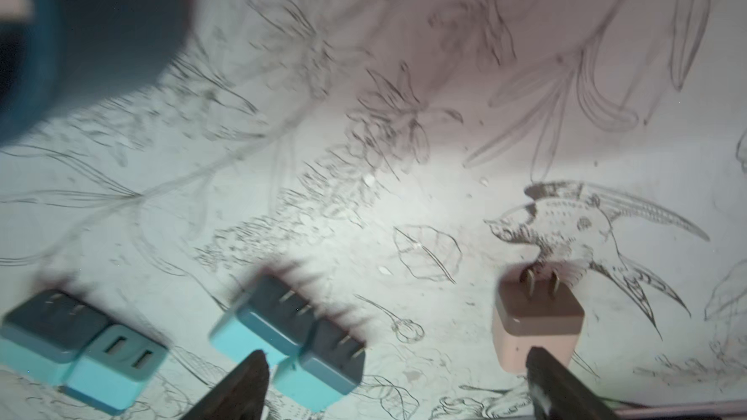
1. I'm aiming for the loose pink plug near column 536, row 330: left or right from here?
right
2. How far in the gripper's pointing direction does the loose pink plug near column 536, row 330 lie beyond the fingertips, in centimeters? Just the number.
4.8
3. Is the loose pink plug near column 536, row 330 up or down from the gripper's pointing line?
down
